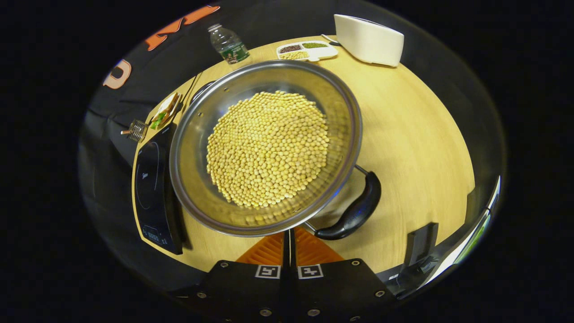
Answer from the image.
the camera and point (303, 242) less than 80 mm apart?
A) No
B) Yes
A
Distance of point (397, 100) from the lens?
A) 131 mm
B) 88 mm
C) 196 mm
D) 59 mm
C
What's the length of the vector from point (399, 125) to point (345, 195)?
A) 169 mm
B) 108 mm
A
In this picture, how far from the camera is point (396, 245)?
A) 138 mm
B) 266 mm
A
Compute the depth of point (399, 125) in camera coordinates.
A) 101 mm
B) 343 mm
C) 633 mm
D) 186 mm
D
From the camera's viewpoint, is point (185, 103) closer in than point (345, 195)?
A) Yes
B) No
B
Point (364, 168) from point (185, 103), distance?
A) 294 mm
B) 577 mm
B
